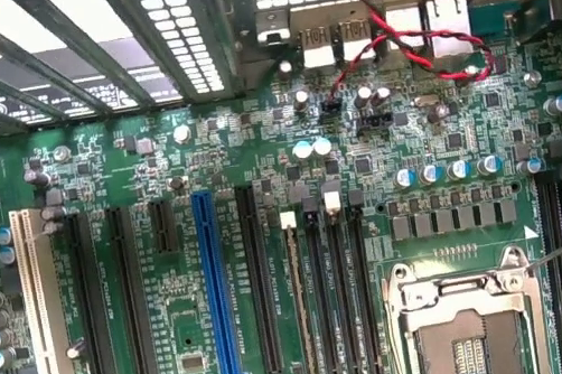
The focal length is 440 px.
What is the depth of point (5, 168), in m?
0.214
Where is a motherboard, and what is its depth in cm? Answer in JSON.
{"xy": [191, 269], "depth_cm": 21.7}
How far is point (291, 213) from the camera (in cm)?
19.5
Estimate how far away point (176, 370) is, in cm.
21.9
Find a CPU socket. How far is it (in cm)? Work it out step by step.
Pixel: (468, 334)
Edges: (396, 368), (546, 344)
Size in the image = √((546 - 396)² + (368 - 344)²) = 152 px
True size ≈ 7.7 cm
Depth = focal length × true size / size in the image = 440 × 7.7 / 152 = 22.3 cm
